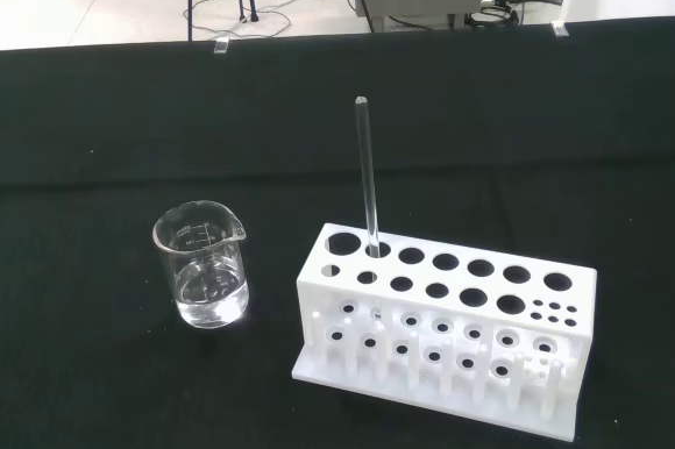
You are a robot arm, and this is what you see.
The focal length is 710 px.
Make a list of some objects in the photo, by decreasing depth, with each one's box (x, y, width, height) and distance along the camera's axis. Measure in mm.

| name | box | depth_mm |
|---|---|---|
| glass beaker | [152, 200, 97, 128] | 650 |
| white test tube rack | [292, 224, 304, 217] | 551 |
| glass stirring rod | [355, 97, 26, 161] | 472 |

